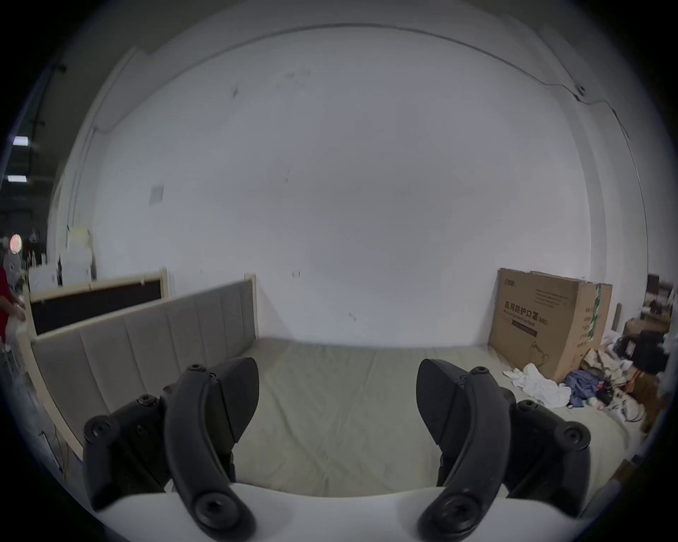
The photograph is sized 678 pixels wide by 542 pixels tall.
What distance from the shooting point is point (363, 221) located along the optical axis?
107.0 centimetres

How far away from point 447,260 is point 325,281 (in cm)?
71.4

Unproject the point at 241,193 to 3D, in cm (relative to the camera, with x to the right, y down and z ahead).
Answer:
(-62.1, -49.8, 111.6)

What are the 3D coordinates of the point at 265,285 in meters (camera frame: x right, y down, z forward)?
(-0.443, 0.083, 1.162)

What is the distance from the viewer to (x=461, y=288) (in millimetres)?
1047

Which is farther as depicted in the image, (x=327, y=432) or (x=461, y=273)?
(x=461, y=273)

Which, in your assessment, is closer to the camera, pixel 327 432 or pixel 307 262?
pixel 327 432

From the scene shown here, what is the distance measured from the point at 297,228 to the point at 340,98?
92.6 cm

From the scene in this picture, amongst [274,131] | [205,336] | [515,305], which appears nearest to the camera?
[205,336]

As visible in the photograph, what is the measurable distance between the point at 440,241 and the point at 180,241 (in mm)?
1773

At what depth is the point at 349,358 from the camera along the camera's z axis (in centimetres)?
96.7

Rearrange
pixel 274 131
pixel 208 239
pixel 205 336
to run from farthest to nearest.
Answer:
pixel 208 239 > pixel 274 131 > pixel 205 336

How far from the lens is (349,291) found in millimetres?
1115

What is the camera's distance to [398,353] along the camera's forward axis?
1.010 meters

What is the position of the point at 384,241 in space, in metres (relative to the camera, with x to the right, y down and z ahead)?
(0.247, -0.168, 1.070)

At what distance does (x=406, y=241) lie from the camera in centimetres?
105.7

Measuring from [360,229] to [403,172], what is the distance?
0.419m

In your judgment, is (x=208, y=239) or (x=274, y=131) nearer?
(x=274, y=131)

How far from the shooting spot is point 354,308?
112.1cm

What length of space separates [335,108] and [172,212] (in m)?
1.415

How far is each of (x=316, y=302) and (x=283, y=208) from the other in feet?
1.906

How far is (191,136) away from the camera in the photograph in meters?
1.088

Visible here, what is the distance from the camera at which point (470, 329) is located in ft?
3.478
